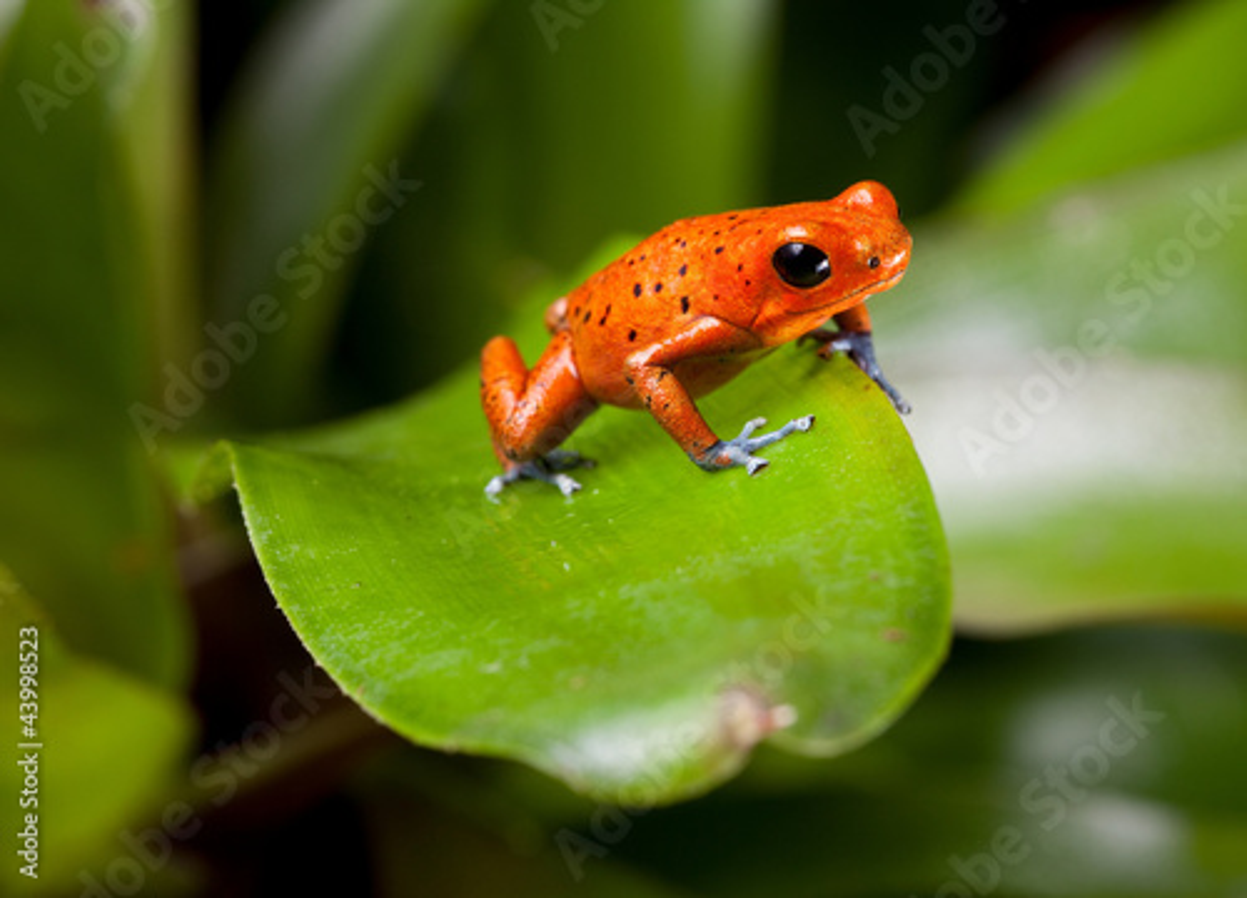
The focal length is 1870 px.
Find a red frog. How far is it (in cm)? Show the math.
Location: (697, 328)
Endpoints: (492, 427), (901, 228)
Apparent span = √((901 − 492)² + (427 − 228)²) = 455 px
Physical span ≈ 2.1 cm
Depth = focal length × physical span ÷ apparent span = 1870 × 2.1 ÷ 455 = 8.6 cm
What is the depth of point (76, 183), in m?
0.105
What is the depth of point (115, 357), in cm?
10.7
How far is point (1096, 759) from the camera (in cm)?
11.3
